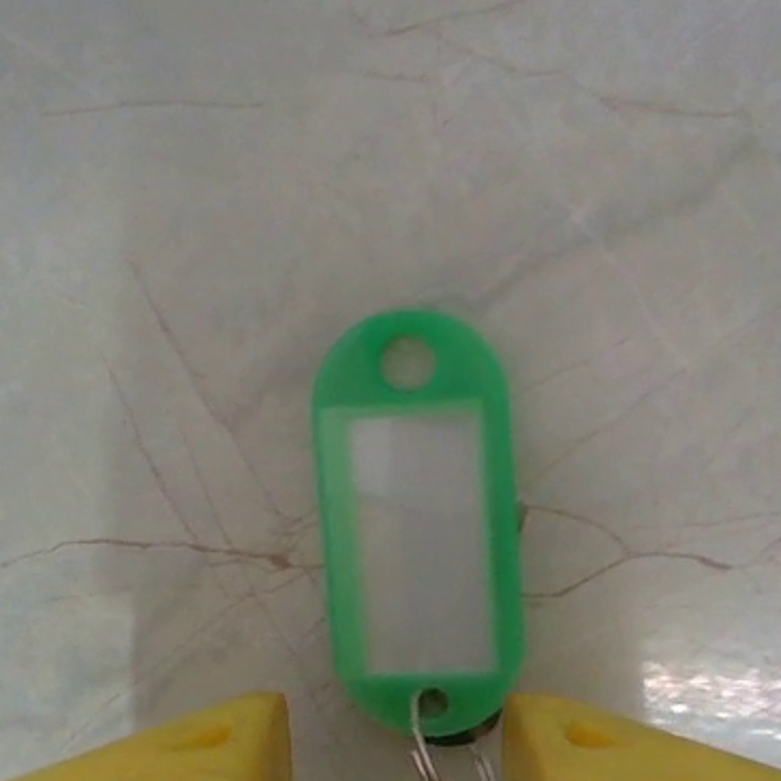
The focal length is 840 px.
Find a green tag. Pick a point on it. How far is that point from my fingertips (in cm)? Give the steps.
Where the fingertips would meet: at (395, 740), depth ≈ 9.3 cm
Green tag: at (411, 446), depth ≈ 9.5 cm
Ahead = object depth - fingertip depth = 9.5 - 9.3 = 0.2 cm
Right of the fingertips ≈ 0.2 cm
Down from the fingertips ≈ -3.2 cm
Distance = √(ahead² + right² + down²) = √(0.2² + 0.2² + (-3.2)²) = 3.2 cm
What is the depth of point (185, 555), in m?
0.098
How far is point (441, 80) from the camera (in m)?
0.091
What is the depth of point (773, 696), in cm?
9.9
